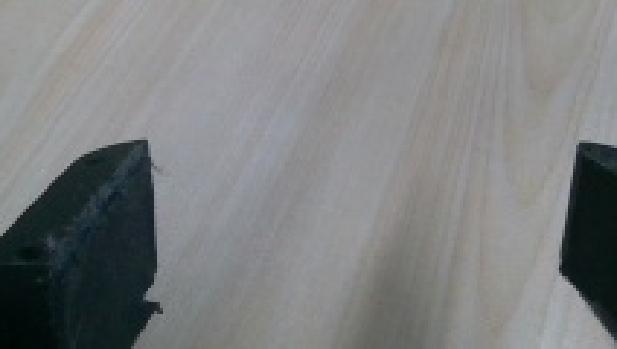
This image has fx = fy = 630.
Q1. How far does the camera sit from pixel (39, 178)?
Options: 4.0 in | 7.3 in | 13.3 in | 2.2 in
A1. 7.3 in

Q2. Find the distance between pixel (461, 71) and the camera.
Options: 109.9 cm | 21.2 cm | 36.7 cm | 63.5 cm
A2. 21.2 cm

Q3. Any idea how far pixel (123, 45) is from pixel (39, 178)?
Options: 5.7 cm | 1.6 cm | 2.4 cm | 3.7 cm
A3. 5.7 cm

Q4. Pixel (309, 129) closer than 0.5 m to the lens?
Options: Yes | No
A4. Yes

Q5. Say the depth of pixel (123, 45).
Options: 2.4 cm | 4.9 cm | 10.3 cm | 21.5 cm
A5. 21.5 cm

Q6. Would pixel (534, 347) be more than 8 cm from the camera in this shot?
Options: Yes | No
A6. Yes

